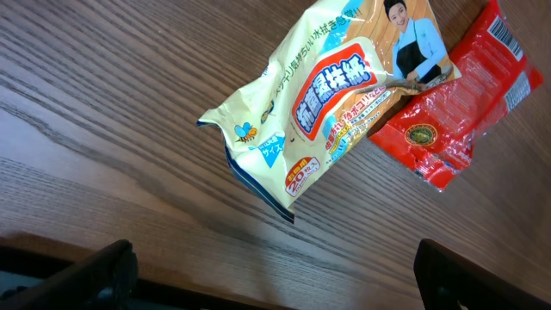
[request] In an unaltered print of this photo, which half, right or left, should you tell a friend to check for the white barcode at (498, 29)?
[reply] right
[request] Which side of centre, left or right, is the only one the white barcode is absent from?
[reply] left
